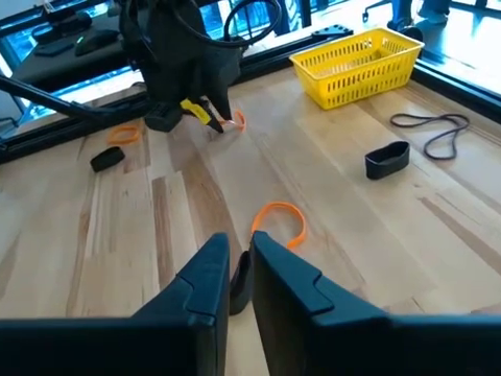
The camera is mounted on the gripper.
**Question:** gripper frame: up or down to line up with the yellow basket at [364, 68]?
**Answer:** up

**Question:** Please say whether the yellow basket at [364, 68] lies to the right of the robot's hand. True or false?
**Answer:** True.

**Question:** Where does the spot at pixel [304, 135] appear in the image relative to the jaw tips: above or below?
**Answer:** Above.

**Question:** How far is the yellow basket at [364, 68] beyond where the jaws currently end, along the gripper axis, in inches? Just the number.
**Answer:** 15.1

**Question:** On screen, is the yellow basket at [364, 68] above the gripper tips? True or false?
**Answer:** True.

